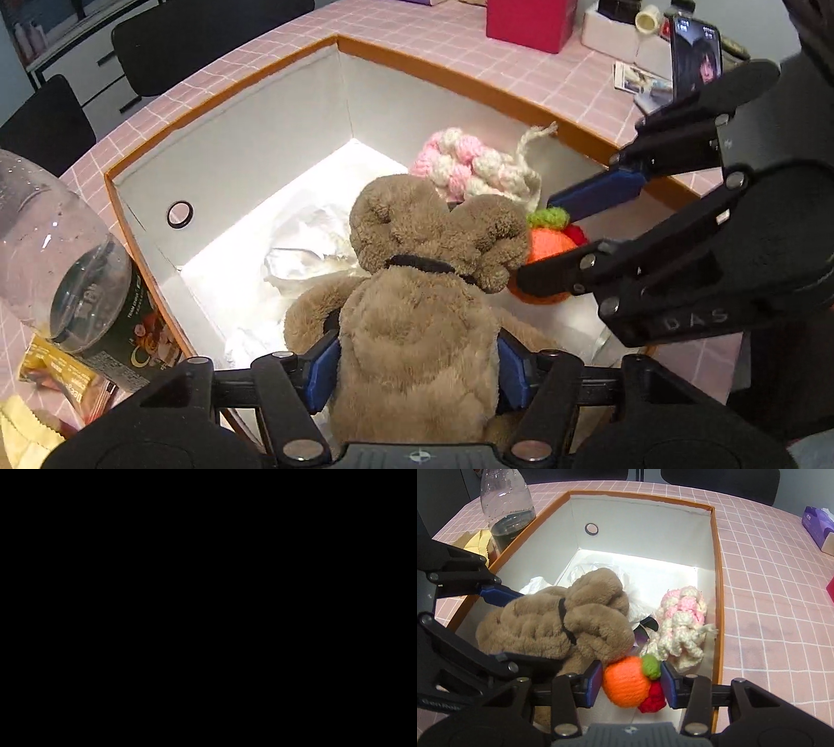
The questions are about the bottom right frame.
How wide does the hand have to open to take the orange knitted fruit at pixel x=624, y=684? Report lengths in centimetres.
Around 3.1 cm across.
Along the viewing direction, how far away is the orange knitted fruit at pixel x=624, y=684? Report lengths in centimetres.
It's 14.1 cm away.
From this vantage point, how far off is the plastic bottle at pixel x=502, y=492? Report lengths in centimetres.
Around 18.3 cm.
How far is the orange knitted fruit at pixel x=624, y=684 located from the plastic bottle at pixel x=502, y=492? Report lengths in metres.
I get 0.227 m.
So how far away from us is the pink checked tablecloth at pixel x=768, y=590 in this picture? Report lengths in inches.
Roughly 12.9 in.
